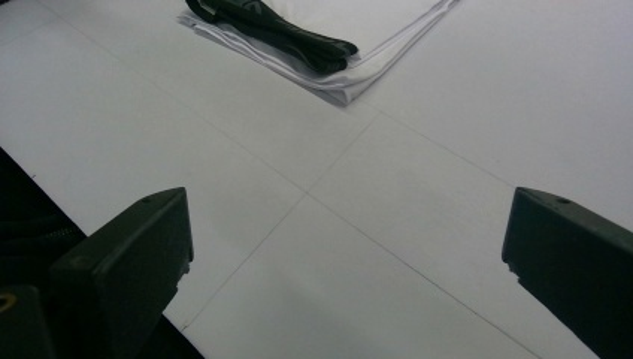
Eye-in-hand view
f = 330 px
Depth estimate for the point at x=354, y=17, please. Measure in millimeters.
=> 312 millimeters.
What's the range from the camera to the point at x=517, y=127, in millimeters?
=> Approximately 251 millimeters.
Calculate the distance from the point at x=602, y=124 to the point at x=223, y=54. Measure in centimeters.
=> About 31.6 centimeters.
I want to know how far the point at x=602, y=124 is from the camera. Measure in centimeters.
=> The camera is 25.3 centimeters from the point at x=602, y=124.
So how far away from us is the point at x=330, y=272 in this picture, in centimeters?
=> I'd estimate 19.3 centimeters.
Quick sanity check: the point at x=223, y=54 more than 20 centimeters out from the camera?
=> yes
